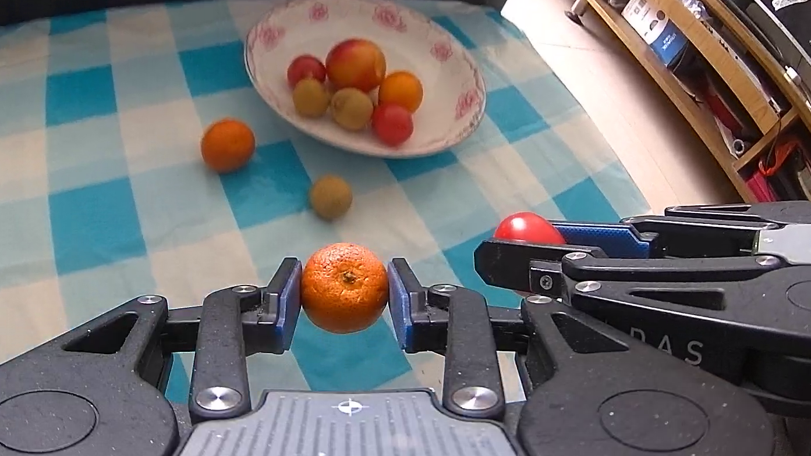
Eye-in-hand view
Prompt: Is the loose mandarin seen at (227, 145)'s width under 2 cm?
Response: no

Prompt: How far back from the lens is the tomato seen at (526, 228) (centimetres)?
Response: 16.2 cm

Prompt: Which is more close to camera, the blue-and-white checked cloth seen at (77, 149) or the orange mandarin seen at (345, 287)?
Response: the orange mandarin

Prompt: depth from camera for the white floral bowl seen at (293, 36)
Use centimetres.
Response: 34.1 cm

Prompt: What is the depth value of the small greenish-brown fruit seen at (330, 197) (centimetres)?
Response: 25.2 cm

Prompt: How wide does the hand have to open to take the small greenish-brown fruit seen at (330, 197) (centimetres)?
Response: 2.6 cm

